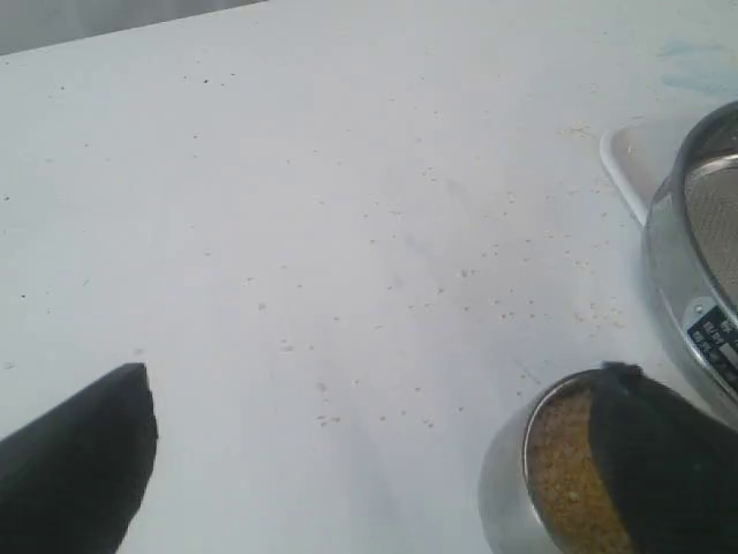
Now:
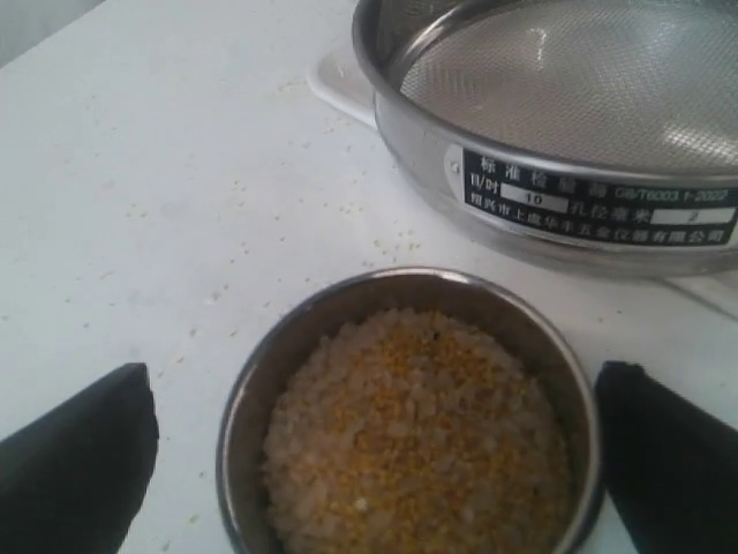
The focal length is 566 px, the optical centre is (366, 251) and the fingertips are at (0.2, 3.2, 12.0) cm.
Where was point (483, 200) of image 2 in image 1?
[703, 341]
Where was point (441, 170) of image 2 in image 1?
[685, 301]
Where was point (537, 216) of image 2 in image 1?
[733, 376]
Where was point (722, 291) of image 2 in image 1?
out of view
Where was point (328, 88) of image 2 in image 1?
[613, 159]
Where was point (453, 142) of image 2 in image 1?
[711, 295]
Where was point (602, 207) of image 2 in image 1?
out of view
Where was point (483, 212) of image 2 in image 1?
[696, 347]
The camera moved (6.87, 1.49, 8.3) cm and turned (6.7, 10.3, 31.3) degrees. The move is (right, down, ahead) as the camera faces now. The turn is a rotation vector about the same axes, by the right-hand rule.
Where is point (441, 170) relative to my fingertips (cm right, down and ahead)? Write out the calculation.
Same point in image 1: (685, 301)
Lens distortion: small
With the camera's turn undone = (685, 301) rotated by (-6.7, -10.3, -31.3) degrees = (565, 224)
Disparity in x = 565 − 441 = 124 px
Pixels from centre = 565 − 366 = 199 px
Depth = (focal length × move right − pixels from centre × move ahead) ÷ disparity = (566 × 6.87 − 199 × 8.3) ÷ 124 = (3888.42 − 1651.7) ÷ 124 = 2236.72 ÷ 124 = 18.0 cm
Right of the camera = (x − centre x) × depth ÷ focal length = (441 − 366) × 18.0 ÷ 566 = 2.4 cm
Down from the camera = (y − centre y) × depth ÷ focal length = (170 − 251) × 18.0 ÷ 566 = -2.6 cm
From the fingertips = (right, down, depth) − fingertips = (2.4, -2.6, 18.0) − (0.2, 3.2, 12.0) = (2.2, -5.8, 6.0) cm
Between the fingers? no
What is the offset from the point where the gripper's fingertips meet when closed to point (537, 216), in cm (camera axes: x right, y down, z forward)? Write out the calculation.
Same point in image 1: (733, 376)
Lens distortion: small
With the camera's turn undone = (733, 376) rotated by (-6.7, -10.3, -31.3) degrees = (636, 260)
Disparity in x = 636 − 537 = 99 px
Pixels from centre = 636 − 366 = 270 px
Depth = (focal length × move right − pixels from centre × move ahead) ÷ disparity = (566 × 6.87 − 270 × 8.3) ÷ 99 = (3888.42 − 2241) ÷ 99 = 1647.42 ÷ 99 = 16.6 cm
Right of the camera = (x − centre x) × depth ÷ focal length = (537 − 366) × 16.6 ÷ 566 = 5.0 cm
Down from the camera = (y − centre y) × depth ÷ focal length = (216 − 251) × 16.6 ÷ 566 = -1.0 cm
From the fingertips = (right, down, depth) − fingertips = (5.0, -1.0, 16.6) − (0.2, 3.2, 12.0) = (4.8, -4.2, 4.6) cm
Between the fingers? no
